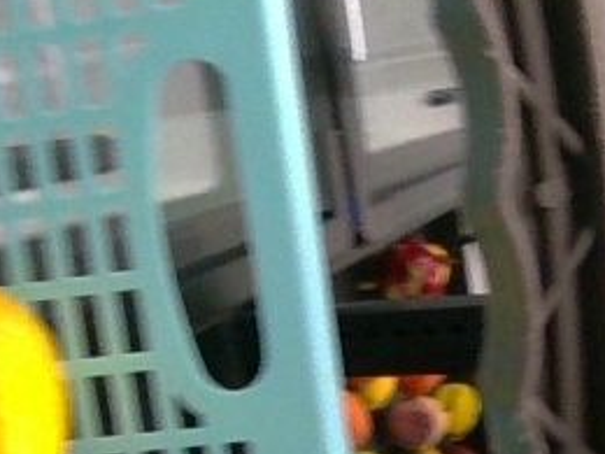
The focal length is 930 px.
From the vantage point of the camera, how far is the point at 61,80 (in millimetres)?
352

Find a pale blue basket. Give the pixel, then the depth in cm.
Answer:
(70, 26), 33.9 cm

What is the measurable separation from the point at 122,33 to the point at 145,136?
3.5 cm

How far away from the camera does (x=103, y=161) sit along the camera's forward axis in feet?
1.230

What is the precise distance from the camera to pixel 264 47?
318mm

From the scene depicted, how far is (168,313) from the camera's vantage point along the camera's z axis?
13.77 inches

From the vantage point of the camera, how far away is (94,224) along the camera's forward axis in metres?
0.357

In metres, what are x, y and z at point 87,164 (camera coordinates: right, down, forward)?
(-0.076, -0.022, 0.355)

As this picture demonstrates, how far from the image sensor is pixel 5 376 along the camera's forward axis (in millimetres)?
302

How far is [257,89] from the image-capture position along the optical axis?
0.320 meters

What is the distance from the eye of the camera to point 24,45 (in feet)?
1.149

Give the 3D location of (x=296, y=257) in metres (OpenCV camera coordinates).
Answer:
(-0.001, 0.010, 0.321)
